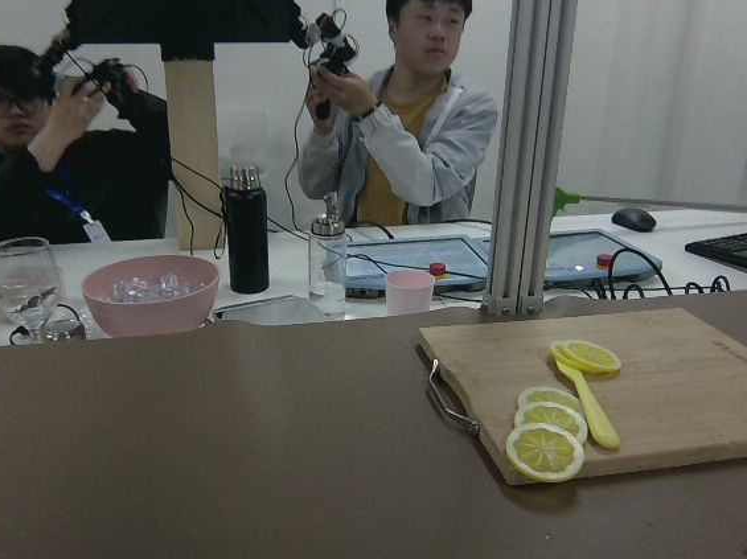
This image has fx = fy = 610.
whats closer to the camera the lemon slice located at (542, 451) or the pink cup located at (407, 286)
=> lemon slice
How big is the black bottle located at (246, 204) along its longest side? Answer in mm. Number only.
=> 197
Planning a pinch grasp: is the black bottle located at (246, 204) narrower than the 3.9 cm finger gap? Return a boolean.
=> false
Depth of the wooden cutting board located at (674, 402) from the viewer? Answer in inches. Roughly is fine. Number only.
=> 20
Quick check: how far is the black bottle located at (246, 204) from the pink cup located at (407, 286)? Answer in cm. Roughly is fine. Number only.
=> 28
